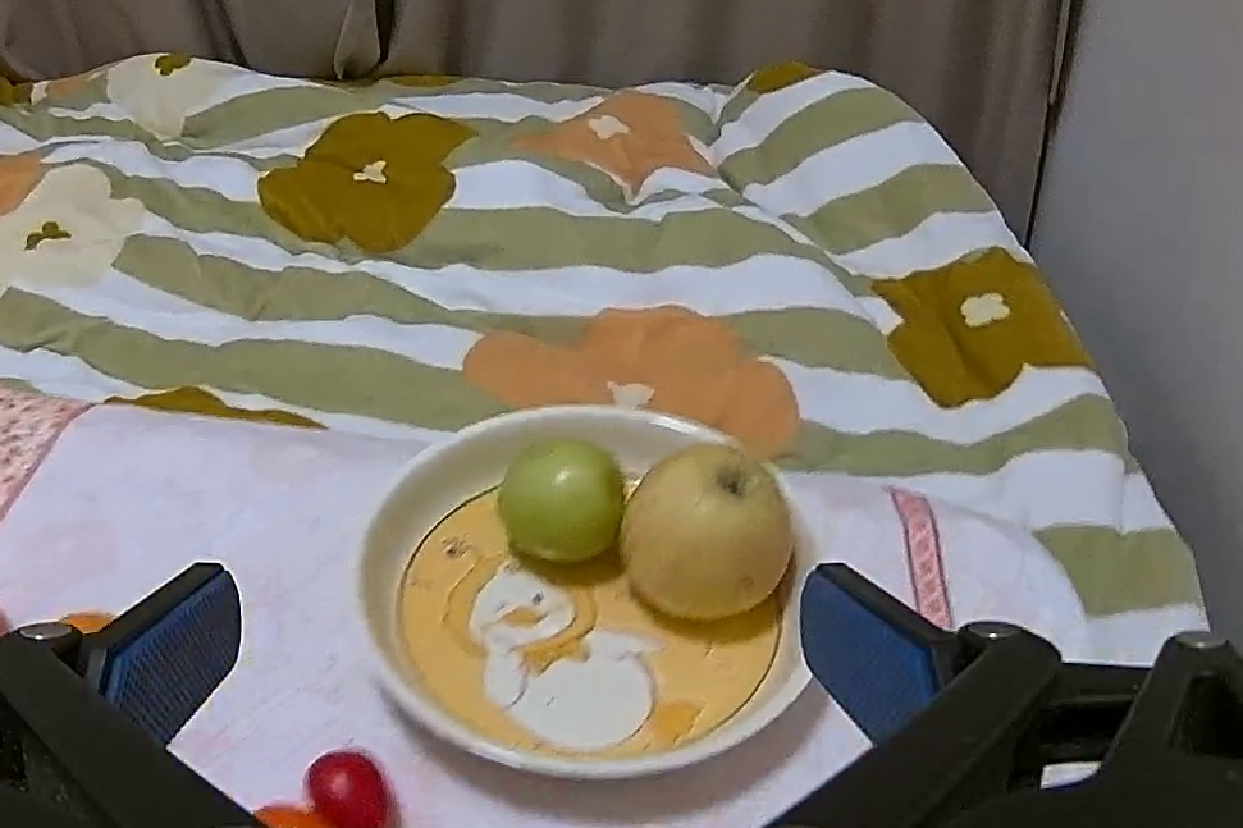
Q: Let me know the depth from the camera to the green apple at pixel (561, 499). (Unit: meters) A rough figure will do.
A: 0.39 meters
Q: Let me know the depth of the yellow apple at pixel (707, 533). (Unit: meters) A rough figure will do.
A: 0.35 meters
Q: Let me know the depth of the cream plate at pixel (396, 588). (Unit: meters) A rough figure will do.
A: 0.39 meters
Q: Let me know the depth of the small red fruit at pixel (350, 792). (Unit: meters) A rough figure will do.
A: 0.30 meters
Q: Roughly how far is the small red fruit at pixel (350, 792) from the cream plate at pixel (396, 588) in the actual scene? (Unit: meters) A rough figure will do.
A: 0.11 meters
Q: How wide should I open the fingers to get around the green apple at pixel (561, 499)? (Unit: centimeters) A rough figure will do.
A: 5 centimeters
